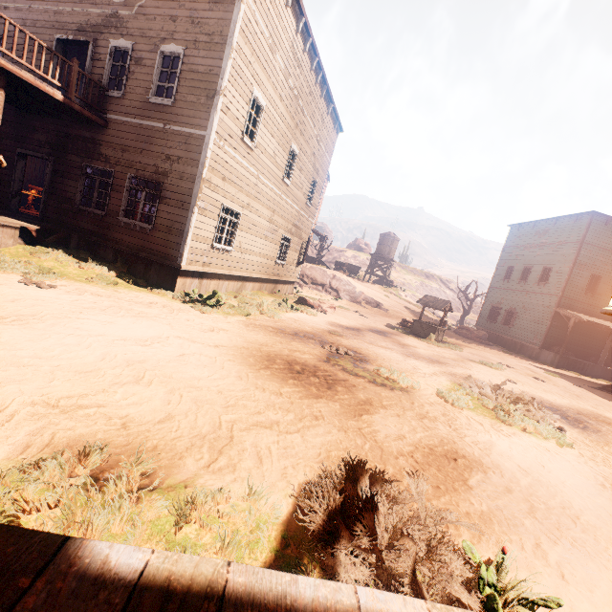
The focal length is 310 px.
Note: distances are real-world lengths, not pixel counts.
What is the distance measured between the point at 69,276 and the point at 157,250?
246cm

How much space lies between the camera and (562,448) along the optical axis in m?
5.96

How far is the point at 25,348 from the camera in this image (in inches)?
157

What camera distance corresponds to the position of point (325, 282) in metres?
26.6

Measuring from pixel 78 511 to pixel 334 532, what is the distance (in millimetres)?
1696

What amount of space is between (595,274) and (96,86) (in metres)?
30.7

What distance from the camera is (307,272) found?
27422mm

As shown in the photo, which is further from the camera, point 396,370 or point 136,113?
point 136,113

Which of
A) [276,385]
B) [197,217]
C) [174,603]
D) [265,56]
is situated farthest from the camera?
[265,56]

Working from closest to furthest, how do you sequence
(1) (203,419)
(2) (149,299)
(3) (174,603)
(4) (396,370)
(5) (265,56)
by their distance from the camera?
(3) (174,603)
(1) (203,419)
(4) (396,370)
(2) (149,299)
(5) (265,56)

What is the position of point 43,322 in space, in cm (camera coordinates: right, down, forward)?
(-428, 27, 498)

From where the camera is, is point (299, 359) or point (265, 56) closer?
point (299, 359)

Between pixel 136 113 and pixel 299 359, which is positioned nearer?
pixel 299 359

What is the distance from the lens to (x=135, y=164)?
9.95m

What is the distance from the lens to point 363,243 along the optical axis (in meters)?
62.8

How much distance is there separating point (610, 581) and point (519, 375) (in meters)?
11.7

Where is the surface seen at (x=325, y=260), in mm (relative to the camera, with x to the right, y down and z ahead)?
(3429, -7946, 53531)

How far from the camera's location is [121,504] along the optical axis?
2.18 meters

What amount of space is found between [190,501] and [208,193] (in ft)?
30.7

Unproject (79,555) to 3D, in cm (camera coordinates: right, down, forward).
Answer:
(-69, 76, 93)

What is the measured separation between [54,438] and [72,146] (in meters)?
12.0

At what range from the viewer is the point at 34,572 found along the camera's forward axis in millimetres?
857

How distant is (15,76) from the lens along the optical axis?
7.79 m
